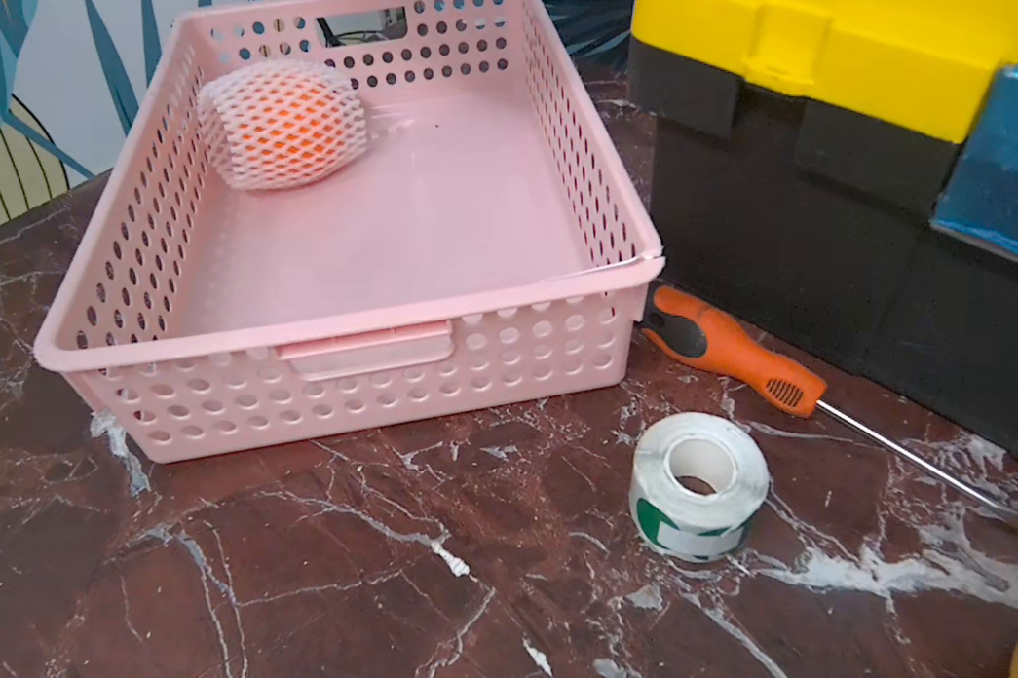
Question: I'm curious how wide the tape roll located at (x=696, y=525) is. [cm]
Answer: 5.2cm

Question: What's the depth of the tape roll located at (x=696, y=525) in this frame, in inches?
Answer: 10.1in

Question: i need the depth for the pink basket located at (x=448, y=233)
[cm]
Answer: 42.3cm

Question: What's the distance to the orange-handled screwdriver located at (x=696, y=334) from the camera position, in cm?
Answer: 32.4cm

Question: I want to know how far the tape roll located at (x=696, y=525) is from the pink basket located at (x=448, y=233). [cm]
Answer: 24.5cm

